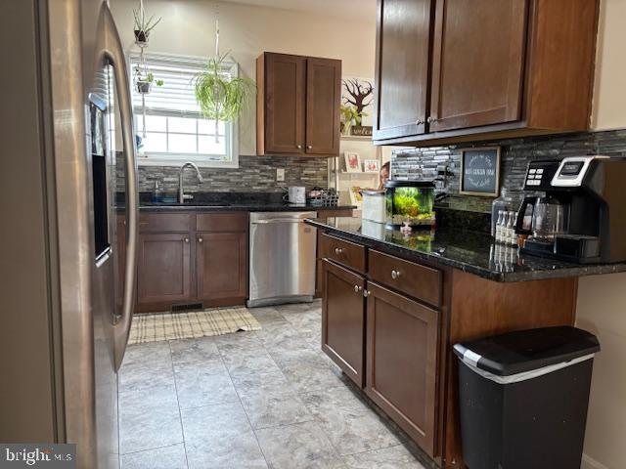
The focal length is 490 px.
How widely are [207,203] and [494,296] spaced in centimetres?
330

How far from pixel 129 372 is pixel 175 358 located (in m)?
0.32

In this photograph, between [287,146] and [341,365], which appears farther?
[287,146]

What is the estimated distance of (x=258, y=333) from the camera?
3672 millimetres

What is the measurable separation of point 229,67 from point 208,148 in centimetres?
79

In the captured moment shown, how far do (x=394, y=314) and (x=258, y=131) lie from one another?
3003mm

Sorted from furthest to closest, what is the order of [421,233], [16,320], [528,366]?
[421,233]
[528,366]
[16,320]

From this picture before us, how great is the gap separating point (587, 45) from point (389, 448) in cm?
181

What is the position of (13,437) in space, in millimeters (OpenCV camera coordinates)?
(-581, 393, 940)

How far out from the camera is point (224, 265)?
167 inches

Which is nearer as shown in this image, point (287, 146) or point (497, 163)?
point (497, 163)

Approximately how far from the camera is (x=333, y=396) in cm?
262

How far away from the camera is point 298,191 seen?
15.4 feet

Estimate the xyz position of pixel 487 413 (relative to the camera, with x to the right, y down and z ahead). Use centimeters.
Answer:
(59, 60, 163)

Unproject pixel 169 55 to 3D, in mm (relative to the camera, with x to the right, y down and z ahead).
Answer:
(-1315, -1647, 4453)

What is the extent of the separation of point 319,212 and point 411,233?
2.09 m

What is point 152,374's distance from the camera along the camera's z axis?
9.50 ft

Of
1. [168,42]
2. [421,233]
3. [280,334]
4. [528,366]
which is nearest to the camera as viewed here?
[528,366]

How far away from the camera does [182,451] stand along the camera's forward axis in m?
2.08

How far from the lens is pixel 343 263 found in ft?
8.58

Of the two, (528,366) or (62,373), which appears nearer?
(62,373)

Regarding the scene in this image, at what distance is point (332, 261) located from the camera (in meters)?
2.78

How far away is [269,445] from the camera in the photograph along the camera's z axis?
214 centimetres
